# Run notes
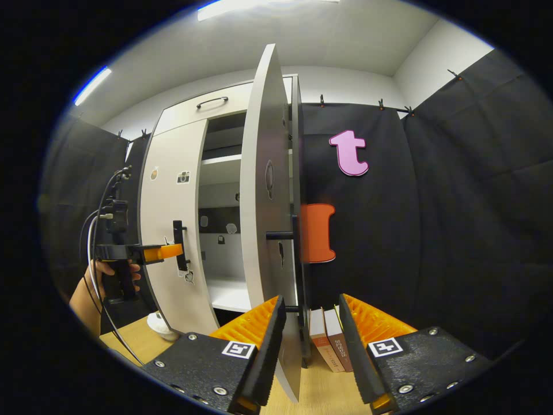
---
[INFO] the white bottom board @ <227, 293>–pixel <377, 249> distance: 71 cm
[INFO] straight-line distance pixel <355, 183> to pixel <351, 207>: 15 cm
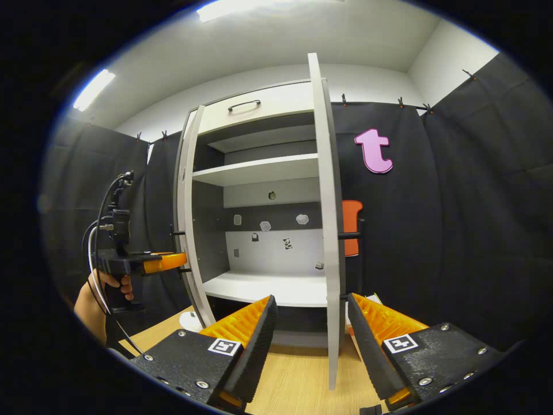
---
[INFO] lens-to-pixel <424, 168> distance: 76 cm
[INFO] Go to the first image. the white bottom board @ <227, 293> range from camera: 57 cm
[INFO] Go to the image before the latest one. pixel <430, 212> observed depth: 70 cm
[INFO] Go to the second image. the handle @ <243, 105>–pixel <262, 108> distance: 8 cm
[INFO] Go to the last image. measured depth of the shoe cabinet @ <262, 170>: 59 cm
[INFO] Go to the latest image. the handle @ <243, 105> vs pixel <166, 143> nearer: The handle @ <243, 105>
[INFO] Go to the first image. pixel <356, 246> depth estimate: 82 cm
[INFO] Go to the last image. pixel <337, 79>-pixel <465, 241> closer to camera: Pixel <465, 241>
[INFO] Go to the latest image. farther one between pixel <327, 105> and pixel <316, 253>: Pixel <316, 253>
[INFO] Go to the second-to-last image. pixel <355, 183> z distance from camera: 87 cm
